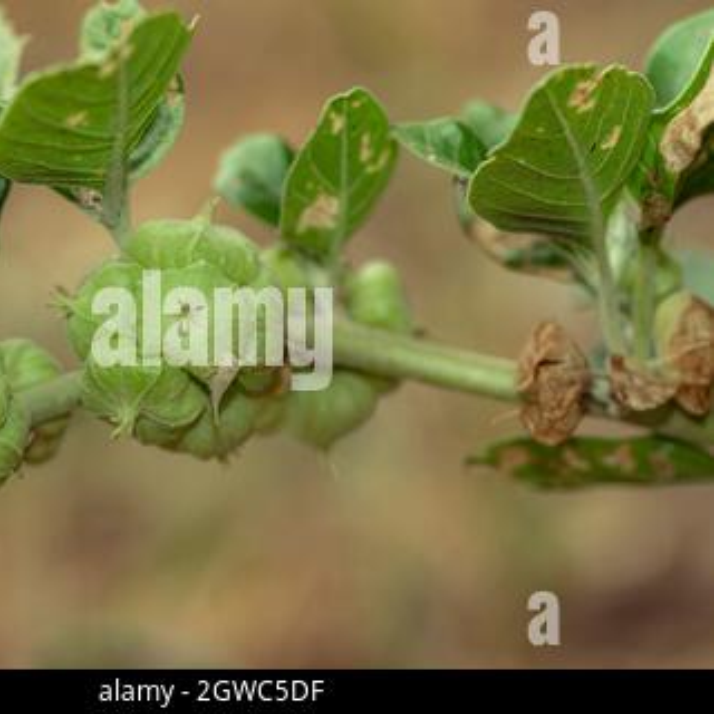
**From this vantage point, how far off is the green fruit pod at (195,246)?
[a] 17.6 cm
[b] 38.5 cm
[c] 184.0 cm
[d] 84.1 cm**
a

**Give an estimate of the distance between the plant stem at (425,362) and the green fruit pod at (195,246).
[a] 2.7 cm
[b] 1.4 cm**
a

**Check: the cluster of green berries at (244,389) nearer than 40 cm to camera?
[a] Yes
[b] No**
a

